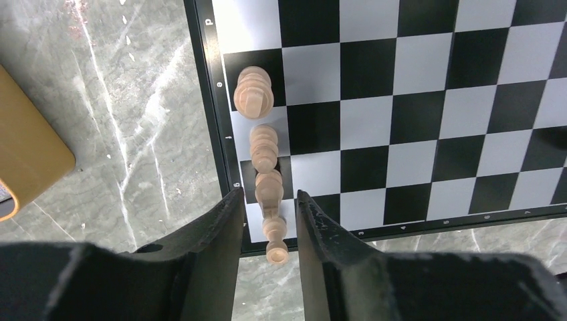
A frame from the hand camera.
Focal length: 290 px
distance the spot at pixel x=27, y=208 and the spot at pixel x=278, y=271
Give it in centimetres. About 18.9 centimetres.
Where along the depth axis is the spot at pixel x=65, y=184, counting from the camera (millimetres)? 194 millimetres, roughly.
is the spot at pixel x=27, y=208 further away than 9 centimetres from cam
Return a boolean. True
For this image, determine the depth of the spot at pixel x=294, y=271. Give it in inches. Estimated at 9.6 inches.
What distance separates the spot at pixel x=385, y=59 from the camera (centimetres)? Looks like 16.1 centimetres.
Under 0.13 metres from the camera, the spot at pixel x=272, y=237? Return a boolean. False
